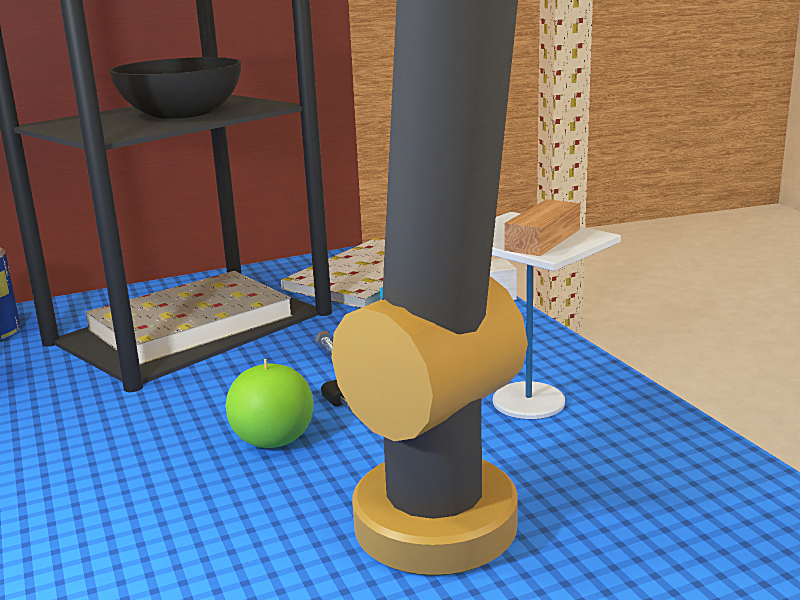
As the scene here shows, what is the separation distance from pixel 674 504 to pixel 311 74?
2.093 feet

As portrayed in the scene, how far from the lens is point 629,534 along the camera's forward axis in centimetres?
75.0

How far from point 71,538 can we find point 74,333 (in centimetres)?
45.2

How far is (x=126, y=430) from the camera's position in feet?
3.10

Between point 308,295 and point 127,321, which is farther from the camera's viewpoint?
point 308,295

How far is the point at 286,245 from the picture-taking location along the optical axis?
176.2cm

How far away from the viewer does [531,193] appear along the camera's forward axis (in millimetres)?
4487

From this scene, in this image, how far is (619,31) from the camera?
4.33 m

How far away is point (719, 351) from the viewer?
10.595 feet

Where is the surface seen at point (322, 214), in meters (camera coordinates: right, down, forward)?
(-0.097, -0.107, 1.167)

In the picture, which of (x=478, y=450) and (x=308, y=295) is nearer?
(x=478, y=450)

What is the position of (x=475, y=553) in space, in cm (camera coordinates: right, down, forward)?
(5.7, 19.2, 70.7)

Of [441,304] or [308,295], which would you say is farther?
[308,295]

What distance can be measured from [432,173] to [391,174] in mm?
37

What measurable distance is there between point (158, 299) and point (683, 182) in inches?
155.34

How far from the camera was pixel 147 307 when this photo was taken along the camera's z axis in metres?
1.18

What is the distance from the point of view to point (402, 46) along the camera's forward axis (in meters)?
0.59
